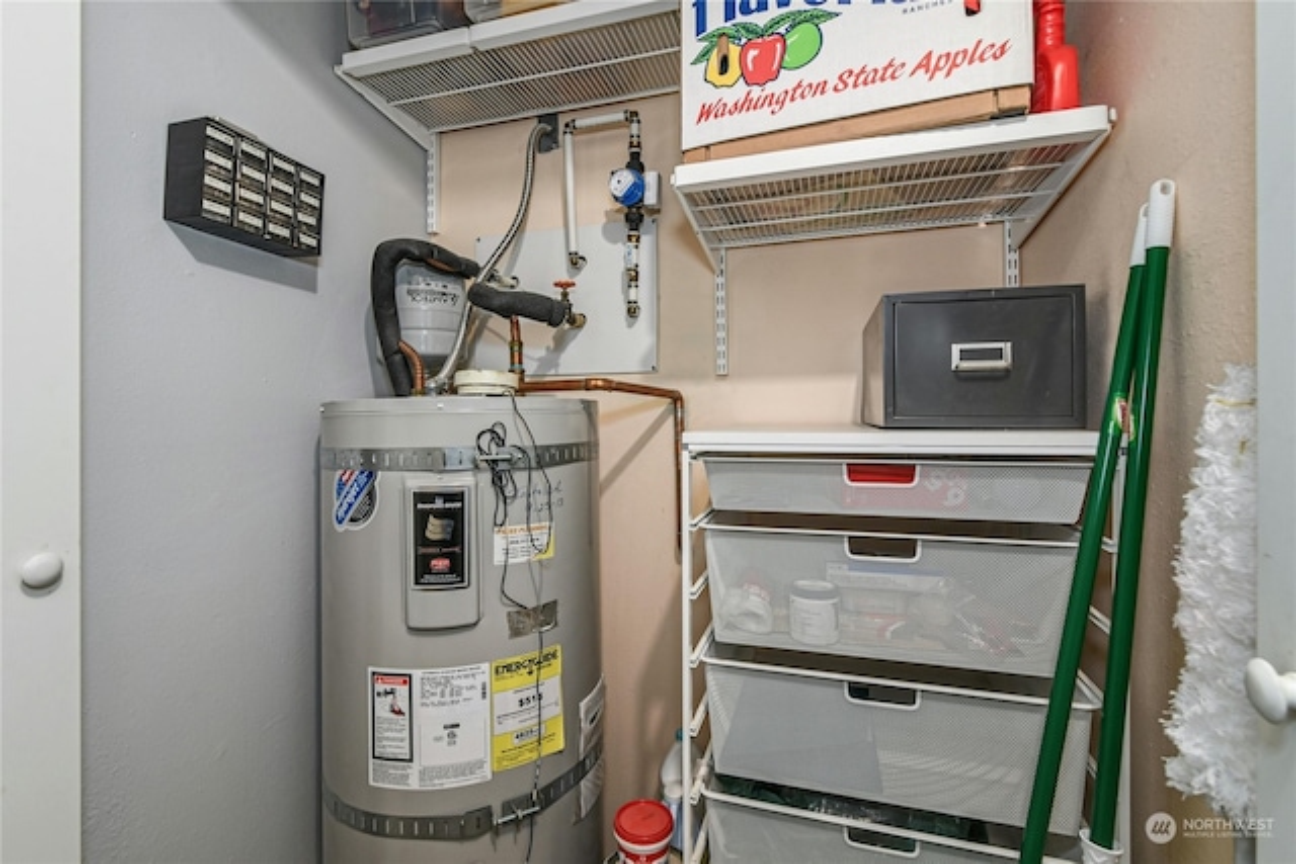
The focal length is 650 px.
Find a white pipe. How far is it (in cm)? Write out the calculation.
Position in the image: (570, 195)
Opposite edges: (568, 122), (576, 268)
Apparent span = sqrt((576 - 568)**2 + (268 - 122)**2) = 146 px
Actual span ~ 33.3 cm
Depth = focal length * actual span / apparent span = 650 * 33.3 / 146 = 148.3 cm
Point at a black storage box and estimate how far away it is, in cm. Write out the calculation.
Position in the image: (977, 359)
Opposite edges: (865, 367), (1084, 353)
Apparent span = sqrt((1084 - 865)**2 + (367 - 353)**2) = 219 px
Actual span ~ 34.0 cm
Depth = focal length * actual span / apparent span = 650 * 34.0 / 219 = 100.9 cm
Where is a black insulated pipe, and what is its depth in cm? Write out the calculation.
Position in the image: (389, 298)
Opposite edges: (391, 387), (420, 241)
Apparent span = sqrt((420 - 391)**2 + (387 - 241)**2) = 149 px
Actual span ~ 29.4 cm
Depth = focal length * actual span / apparent span = 650 * 29.4 / 149 = 128.3 cm
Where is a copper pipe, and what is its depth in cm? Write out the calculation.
Position in the image: (640, 393)
Opposite edges: (519, 373), (681, 464)
Apparent span = sqrt((681 - 519)**2 + (464 - 373)**2) = 186 px
Actual span ~ 39.9 cm
Depth = focal length * actual span / apparent span = 650 * 39.9 / 186 = 139.4 cm
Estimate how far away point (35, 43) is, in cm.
83.5
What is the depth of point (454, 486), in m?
1.033
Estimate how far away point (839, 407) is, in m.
1.373
